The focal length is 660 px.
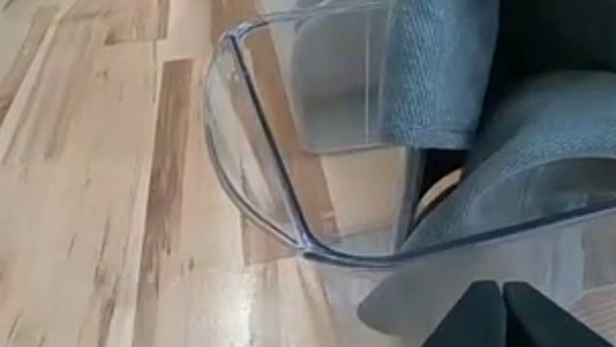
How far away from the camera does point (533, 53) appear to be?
153 millimetres

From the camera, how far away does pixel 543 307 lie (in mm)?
87

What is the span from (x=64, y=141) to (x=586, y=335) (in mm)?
377

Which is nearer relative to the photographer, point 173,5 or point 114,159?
point 114,159

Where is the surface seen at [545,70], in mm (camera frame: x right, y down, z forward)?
(58, -25, 153)

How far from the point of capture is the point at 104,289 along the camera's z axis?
0.300 m

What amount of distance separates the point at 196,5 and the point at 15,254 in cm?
31.1

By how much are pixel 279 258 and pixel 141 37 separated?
0.945ft

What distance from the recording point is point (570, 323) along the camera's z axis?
0.263 feet

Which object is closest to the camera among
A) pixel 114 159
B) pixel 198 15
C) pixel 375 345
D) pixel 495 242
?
pixel 495 242

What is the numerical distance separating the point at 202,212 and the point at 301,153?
66mm

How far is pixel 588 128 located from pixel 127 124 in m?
0.333

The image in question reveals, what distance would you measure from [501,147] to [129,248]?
0.223 metres

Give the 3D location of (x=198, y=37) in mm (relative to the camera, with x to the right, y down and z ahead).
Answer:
(-78, -101, 522)

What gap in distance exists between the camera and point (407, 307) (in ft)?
0.506

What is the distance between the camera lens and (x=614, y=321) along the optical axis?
244 mm

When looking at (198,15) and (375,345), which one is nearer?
(375,345)

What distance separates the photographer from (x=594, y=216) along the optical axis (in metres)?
0.148

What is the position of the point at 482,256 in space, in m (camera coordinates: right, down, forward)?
(0.040, 0.019, 0.147)

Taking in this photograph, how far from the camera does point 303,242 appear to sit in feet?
0.501

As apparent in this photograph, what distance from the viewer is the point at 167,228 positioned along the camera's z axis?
33.0 centimetres

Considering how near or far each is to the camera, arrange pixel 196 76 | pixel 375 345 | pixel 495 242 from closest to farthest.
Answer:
1. pixel 495 242
2. pixel 375 345
3. pixel 196 76

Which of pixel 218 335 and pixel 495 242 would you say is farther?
pixel 218 335
